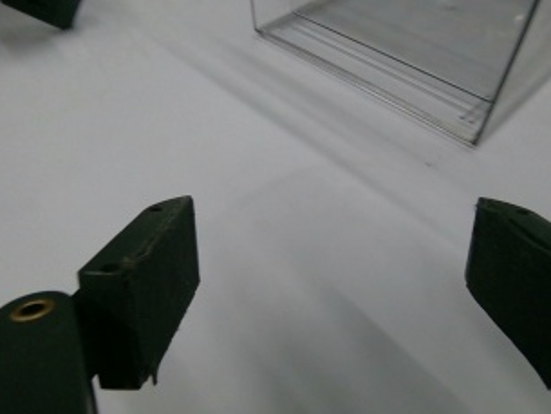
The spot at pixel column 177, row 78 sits 230 mm from the camera.
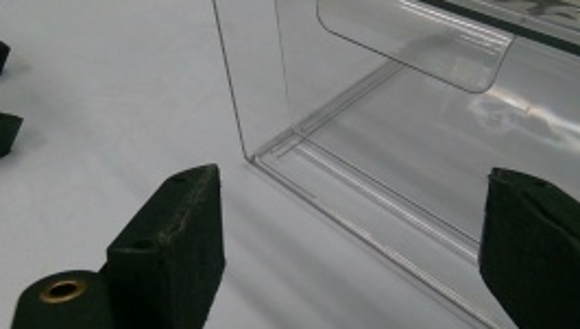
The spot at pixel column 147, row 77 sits 302 mm from the camera.
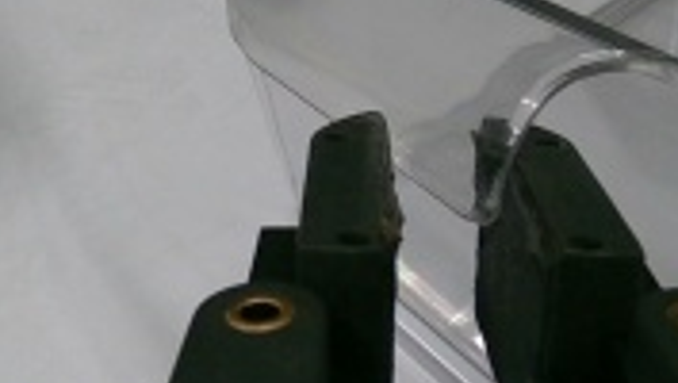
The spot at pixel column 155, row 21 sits 328 mm from the camera.
